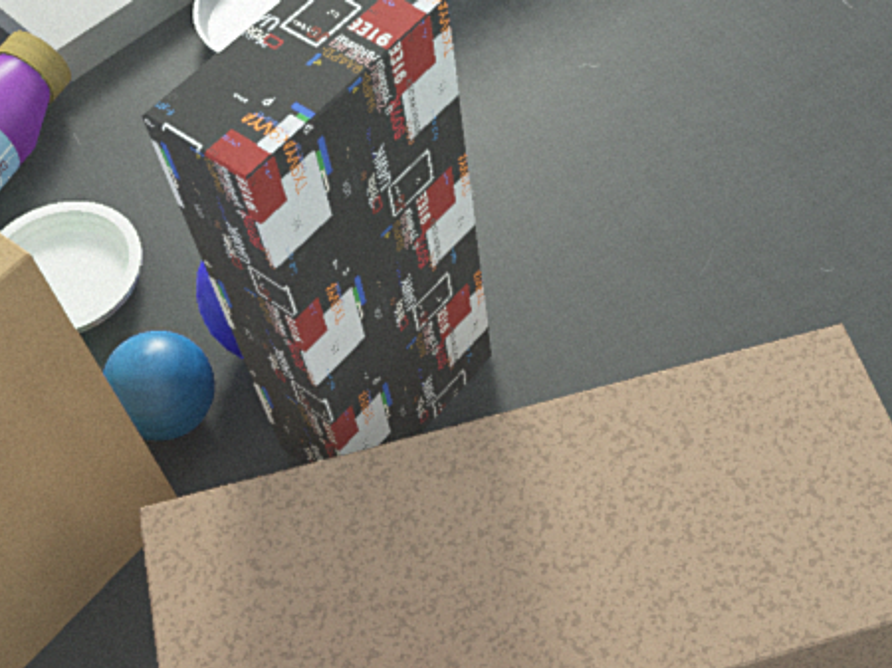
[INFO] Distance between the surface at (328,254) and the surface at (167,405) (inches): 4.9 inches
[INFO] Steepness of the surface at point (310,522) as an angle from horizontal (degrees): 0 deg
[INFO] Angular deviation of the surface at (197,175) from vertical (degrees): 0 deg
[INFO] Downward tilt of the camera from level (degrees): 56 deg
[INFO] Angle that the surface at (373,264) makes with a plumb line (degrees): 0 deg
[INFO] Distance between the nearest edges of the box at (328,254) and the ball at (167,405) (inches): 1.0 inches
